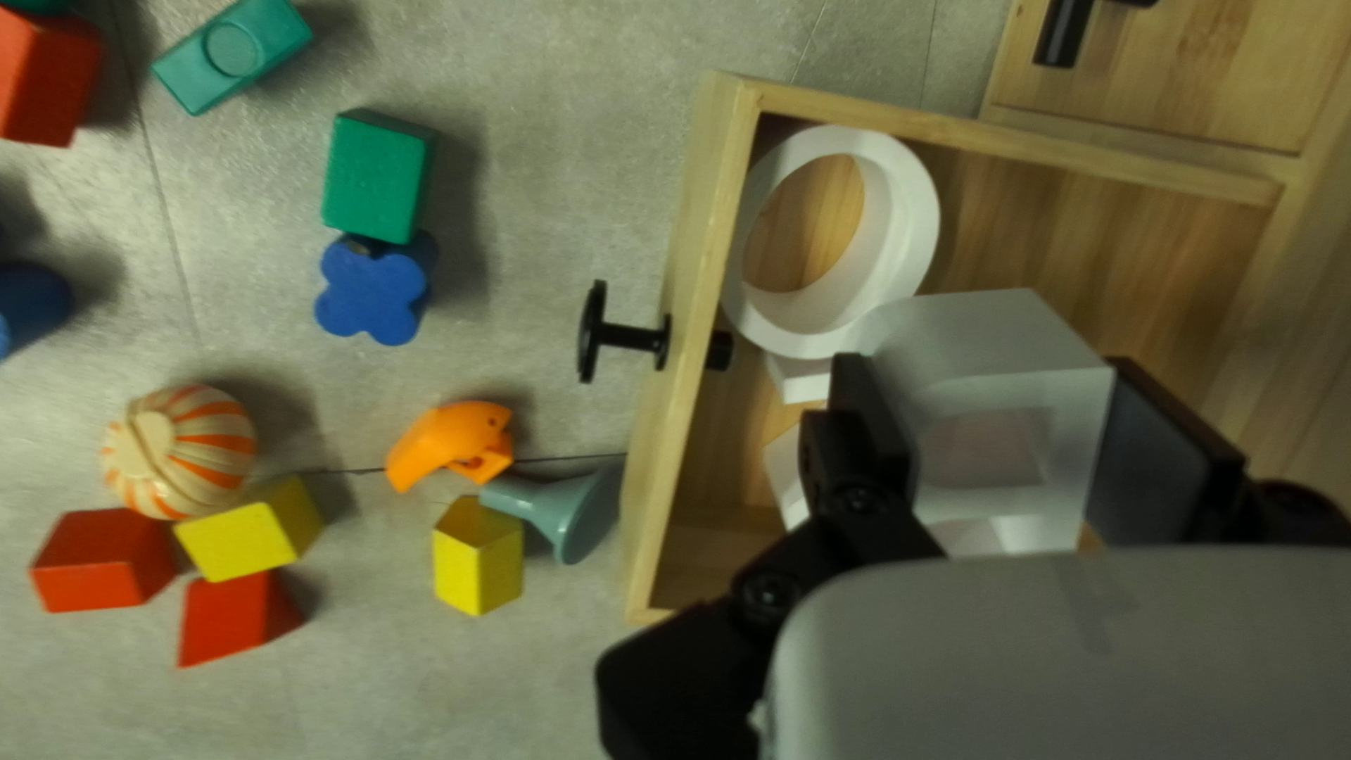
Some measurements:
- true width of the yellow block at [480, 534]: 0.040 m
